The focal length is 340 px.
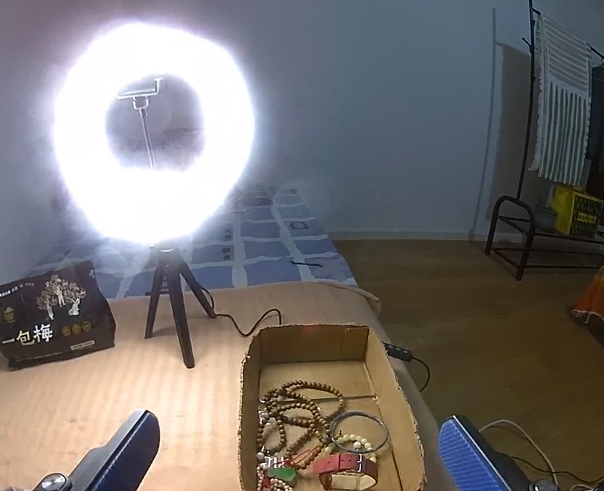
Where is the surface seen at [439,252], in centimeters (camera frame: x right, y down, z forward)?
(76.7, 1.9, 178.9)

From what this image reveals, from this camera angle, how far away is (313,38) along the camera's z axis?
59.36 inches

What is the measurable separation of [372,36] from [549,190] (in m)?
1.372

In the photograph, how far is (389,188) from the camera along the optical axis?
73.15 inches

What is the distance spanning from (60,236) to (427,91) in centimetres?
190.3

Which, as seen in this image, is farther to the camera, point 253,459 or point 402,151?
point 402,151

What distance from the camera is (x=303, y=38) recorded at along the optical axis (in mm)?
1504

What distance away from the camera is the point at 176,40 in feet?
1.117

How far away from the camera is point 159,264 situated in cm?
48.5

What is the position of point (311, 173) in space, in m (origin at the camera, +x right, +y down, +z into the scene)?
(0.051, -0.385, 1.770)

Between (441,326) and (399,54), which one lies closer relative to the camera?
(441,326)

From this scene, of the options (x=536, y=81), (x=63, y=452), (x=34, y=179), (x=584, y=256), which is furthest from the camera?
(x=584, y=256)

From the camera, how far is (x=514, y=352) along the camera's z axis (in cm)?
98.2

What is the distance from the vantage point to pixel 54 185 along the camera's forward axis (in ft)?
3.459

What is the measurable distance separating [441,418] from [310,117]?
1.471 metres

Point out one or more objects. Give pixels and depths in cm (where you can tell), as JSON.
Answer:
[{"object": "metal bangle", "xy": [360, 427]}, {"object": "shallow cardboard box", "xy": [411, 443], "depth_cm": 28.8}, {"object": "green pendant", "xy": [283, 476], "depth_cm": 28.4}, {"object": "small black tripod", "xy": [179, 315], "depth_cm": 47.9}, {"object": "red-strapped watch", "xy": [346, 468], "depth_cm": 25.1}, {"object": "black printed bag", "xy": [49, 317], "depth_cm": 44.9}]

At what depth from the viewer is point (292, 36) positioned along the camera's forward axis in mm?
1494

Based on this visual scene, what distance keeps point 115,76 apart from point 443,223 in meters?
1.958
